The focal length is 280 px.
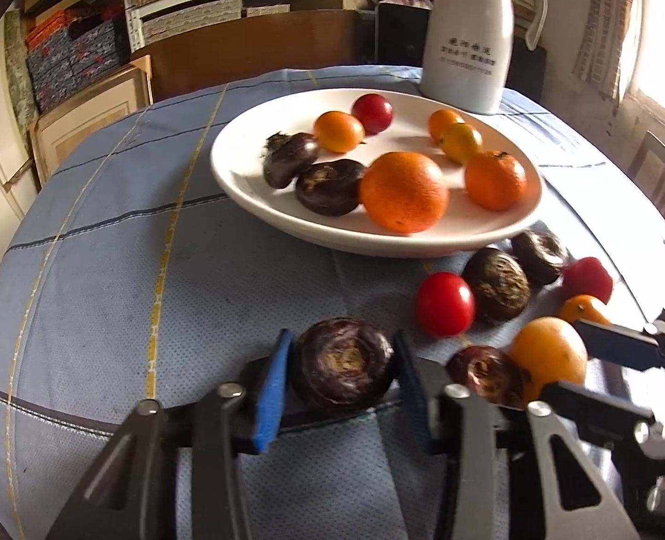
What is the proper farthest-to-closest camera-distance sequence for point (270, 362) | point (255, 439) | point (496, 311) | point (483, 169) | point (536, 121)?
point (536, 121) → point (483, 169) → point (496, 311) → point (270, 362) → point (255, 439)

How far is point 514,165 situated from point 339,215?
12.4cm

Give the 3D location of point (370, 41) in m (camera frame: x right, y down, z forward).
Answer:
(0.143, -0.917, 0.859)

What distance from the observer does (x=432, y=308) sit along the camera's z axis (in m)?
0.118

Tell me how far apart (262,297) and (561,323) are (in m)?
0.147

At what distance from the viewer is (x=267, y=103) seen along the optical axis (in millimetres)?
239

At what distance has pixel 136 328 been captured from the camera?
0.431 feet

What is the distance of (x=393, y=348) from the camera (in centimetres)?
11.1

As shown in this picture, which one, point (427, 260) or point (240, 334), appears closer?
point (240, 334)

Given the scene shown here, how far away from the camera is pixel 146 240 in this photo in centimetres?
17.4

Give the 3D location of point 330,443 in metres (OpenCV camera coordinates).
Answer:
(-0.001, 0.071, 0.101)

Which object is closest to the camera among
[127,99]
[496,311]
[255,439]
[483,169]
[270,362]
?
[255,439]

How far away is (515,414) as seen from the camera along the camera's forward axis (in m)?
0.066

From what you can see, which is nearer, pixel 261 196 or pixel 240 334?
pixel 240 334

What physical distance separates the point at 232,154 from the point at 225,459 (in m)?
0.191

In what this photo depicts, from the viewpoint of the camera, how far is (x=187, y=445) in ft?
0.216

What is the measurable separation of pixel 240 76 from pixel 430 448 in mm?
1169

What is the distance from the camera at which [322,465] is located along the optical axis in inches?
3.74

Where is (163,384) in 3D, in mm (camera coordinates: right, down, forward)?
(-83, 56, 113)

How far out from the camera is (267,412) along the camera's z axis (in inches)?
2.99

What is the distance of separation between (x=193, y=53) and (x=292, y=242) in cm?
107.8

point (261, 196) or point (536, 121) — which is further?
point (536, 121)

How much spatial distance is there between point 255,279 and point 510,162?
178mm
